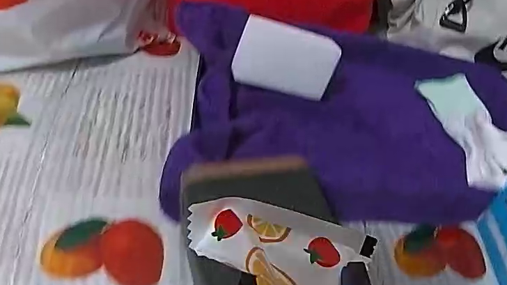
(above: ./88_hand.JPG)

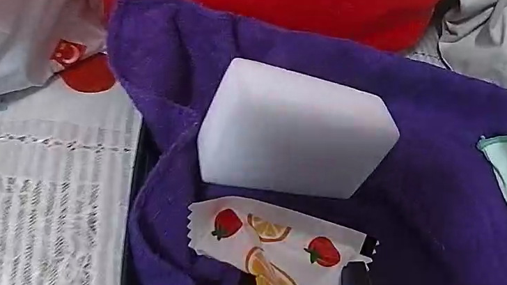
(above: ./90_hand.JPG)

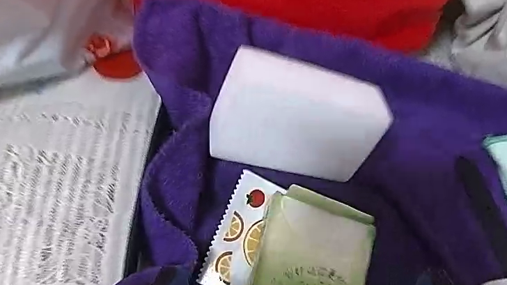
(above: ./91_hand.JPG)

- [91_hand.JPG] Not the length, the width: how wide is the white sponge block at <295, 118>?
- 0.058 metres
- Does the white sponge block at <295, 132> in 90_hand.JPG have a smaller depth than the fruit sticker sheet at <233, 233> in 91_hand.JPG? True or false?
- true
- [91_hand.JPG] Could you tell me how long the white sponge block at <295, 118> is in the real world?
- 0.086 metres
